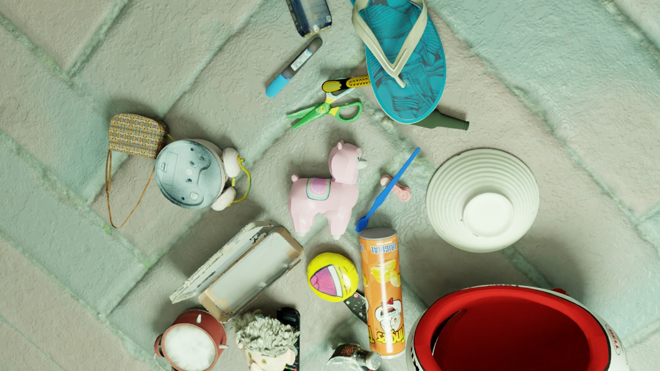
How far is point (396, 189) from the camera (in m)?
0.754
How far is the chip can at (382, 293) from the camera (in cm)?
79.8
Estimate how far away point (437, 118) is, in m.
0.712
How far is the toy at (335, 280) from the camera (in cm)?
82.4
